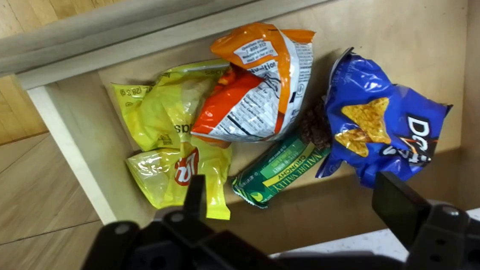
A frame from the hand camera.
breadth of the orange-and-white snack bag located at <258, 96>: 2.6 in.
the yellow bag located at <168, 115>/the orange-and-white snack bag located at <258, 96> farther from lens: The yellow bag.
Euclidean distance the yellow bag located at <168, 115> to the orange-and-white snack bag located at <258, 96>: 3.3 in.
